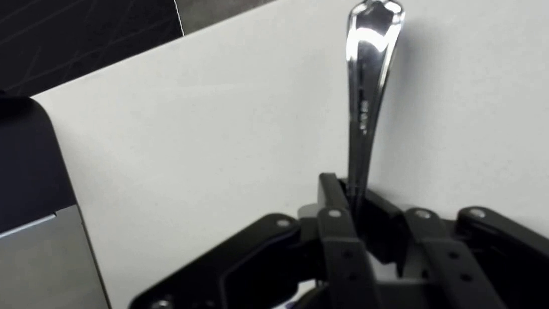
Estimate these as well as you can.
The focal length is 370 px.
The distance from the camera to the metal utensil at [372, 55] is 0.139 m.
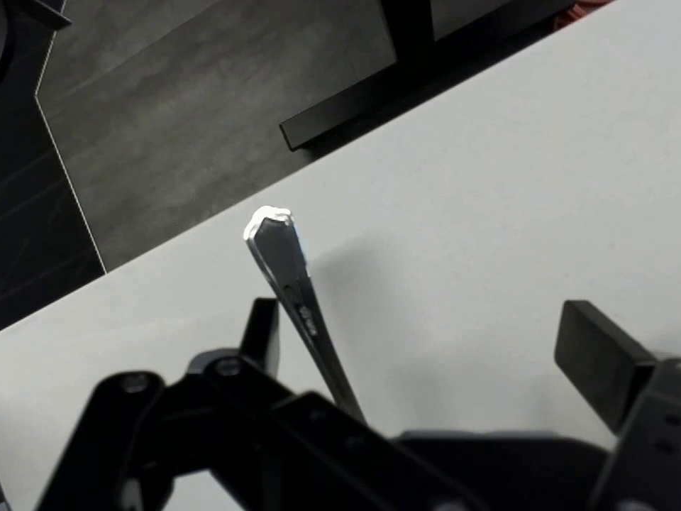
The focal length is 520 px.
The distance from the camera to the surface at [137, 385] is 0.104 m.
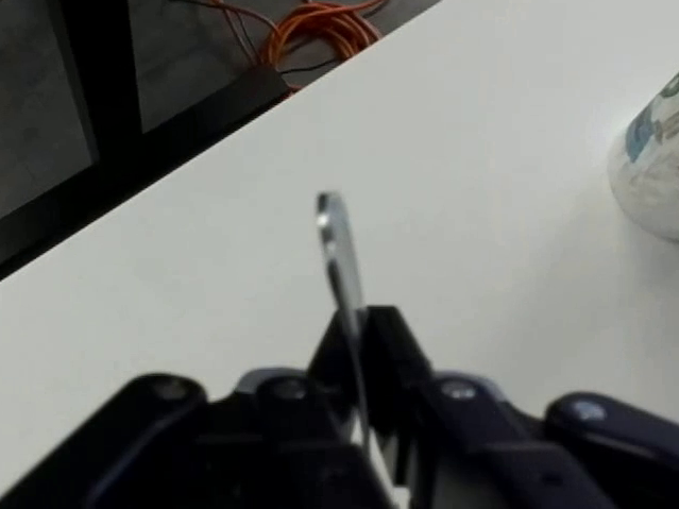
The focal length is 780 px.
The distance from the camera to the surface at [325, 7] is 1.341 m.
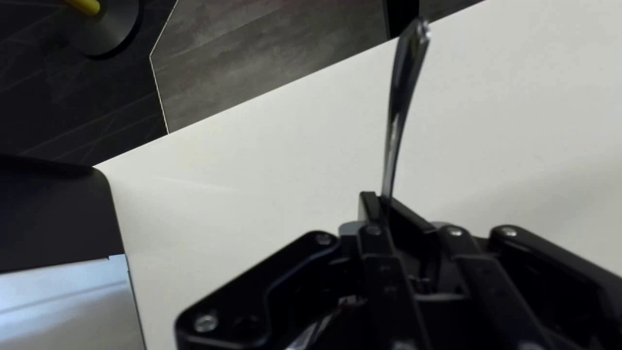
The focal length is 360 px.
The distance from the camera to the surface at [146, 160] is 0.285 m.
